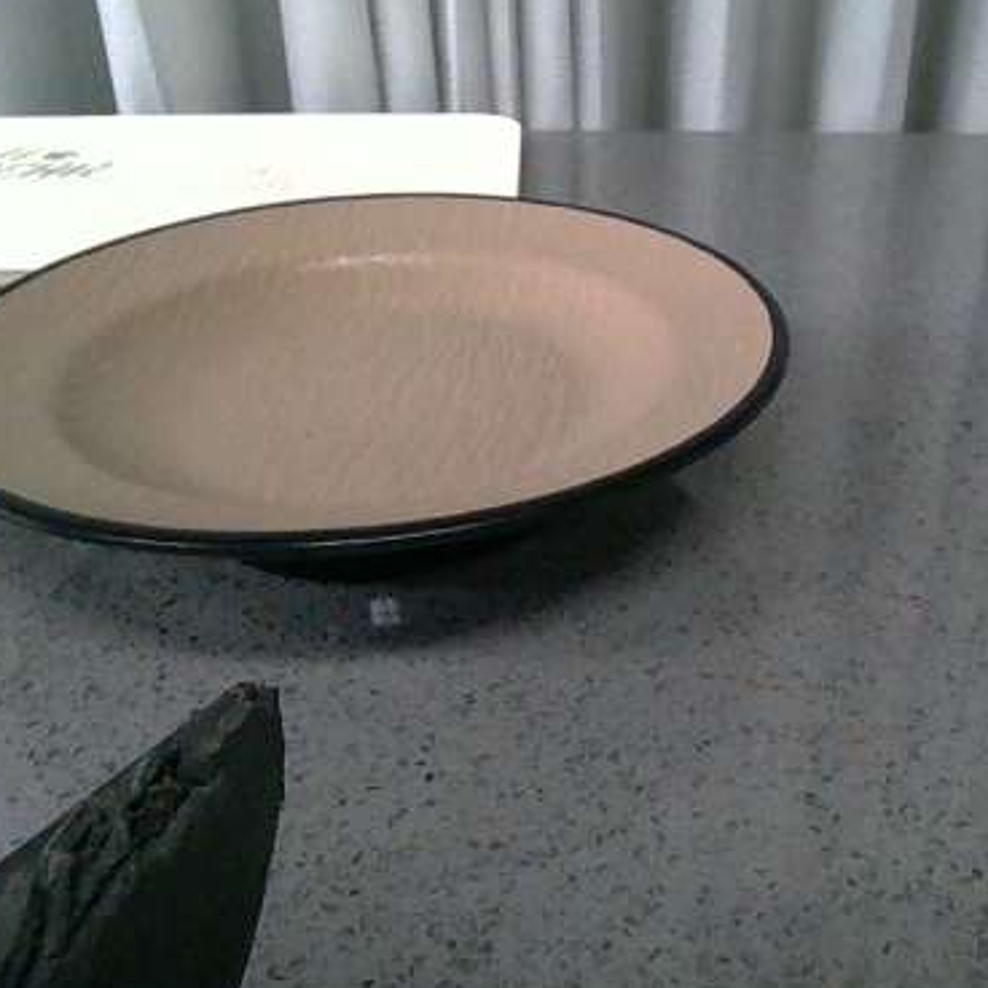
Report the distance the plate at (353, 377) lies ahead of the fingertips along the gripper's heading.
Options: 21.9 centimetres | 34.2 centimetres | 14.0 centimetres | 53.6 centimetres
21.9 centimetres
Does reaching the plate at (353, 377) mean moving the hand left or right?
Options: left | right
left
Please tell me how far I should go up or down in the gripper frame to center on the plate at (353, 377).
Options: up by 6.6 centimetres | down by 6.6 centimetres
down by 6.6 centimetres
